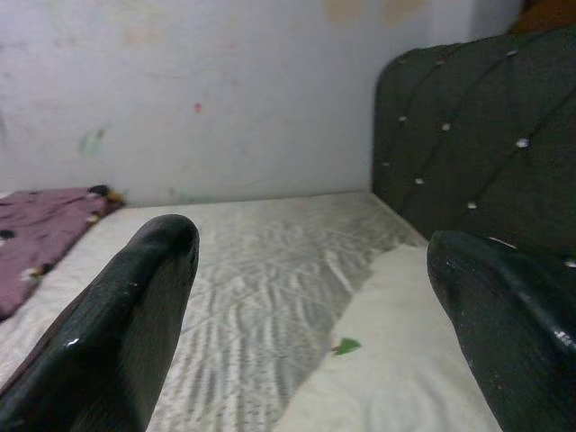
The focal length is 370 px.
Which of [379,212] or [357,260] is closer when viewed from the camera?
[357,260]

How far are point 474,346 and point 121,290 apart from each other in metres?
0.08

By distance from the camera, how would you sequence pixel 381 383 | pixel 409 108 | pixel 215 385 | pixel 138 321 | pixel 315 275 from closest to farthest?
pixel 138 321 < pixel 381 383 < pixel 215 385 < pixel 315 275 < pixel 409 108

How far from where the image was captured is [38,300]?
2.873 feet

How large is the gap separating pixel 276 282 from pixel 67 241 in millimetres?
708

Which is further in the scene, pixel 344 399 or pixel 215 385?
pixel 215 385

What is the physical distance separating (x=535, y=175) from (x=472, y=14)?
76.5 cm

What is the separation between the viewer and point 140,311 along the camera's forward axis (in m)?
0.07

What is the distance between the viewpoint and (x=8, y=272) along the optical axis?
963 millimetres

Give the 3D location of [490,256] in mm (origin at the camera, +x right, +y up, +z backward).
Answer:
(43, -9, -78)

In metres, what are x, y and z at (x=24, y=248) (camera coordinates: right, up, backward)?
(-0.796, -0.100, -1.086)

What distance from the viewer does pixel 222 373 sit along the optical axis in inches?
25.39

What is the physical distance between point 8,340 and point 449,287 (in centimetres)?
93.2

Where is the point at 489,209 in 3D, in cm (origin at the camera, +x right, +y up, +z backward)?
(44.5, 1.4, -81.3)

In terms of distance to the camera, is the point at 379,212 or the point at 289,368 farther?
the point at 379,212

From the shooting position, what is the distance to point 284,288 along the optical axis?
0.90 meters

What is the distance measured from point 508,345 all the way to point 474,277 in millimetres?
16

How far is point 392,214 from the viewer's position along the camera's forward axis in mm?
1292

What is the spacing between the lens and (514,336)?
0.221ft

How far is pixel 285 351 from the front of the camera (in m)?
0.69

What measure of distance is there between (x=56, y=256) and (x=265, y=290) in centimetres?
64.9

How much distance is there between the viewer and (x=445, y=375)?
1.418 ft

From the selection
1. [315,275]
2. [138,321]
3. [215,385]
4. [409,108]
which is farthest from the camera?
[409,108]
